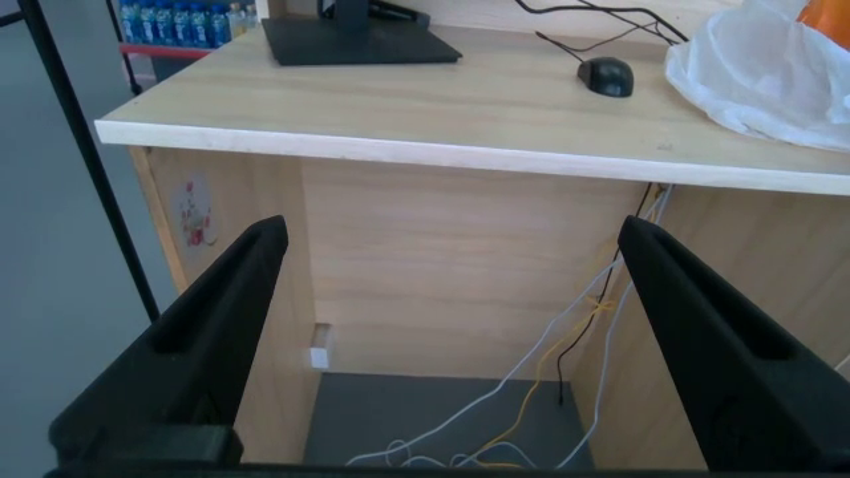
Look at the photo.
As a shutter curtain closes across the frame starting from the right, which is hidden last, the mouse or the bottle near x=169, y=35?
the bottle
Suppose a leash fixed at the camera lets a toy go as far as the mouse at most. Could the toy get to the bottle near x=169, y=35?
no
From the camera's view, the space between the bottle near x=169, y=35 and the mouse lies on which side of the bottle near x=169, y=35, right or left?
right
Someone ordered these by distance from the lens, farthest first: the bottle near x=169, y=35, then the mouse. Is that wrong or correct?
correct
